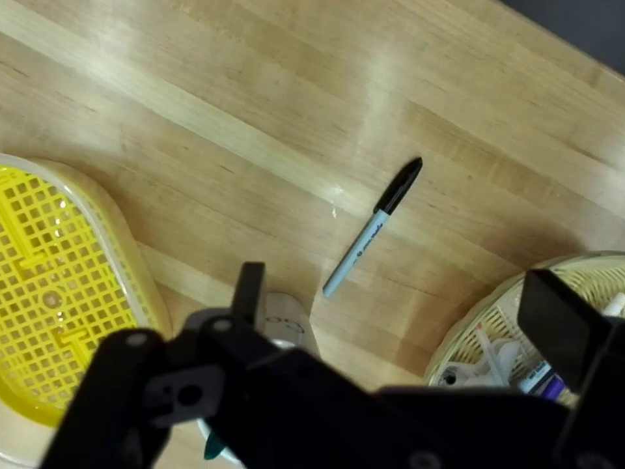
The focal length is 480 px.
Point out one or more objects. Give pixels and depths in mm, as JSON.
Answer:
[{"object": "black-capped marker", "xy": [370, 230], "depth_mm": 400}]

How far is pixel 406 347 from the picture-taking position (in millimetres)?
432

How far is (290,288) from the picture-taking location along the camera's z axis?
1.374ft

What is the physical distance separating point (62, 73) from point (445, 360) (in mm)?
373

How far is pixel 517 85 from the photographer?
0.39m

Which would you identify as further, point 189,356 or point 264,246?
point 264,246

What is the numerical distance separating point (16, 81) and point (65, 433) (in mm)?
387

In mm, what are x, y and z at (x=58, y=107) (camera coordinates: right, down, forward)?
(-204, -102, 383)

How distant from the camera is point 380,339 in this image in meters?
0.43

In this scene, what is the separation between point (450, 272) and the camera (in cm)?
41.9

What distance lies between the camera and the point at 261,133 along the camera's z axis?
1.281 ft

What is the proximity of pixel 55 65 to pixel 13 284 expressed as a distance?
0.18 meters

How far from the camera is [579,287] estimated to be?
0.42 m

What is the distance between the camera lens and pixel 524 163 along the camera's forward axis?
1.316 feet

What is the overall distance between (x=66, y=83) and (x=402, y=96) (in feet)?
0.88

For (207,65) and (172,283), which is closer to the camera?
(207,65)

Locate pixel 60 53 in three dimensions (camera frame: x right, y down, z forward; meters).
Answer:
(-0.198, -0.143, 0.374)

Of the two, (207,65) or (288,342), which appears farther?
(207,65)
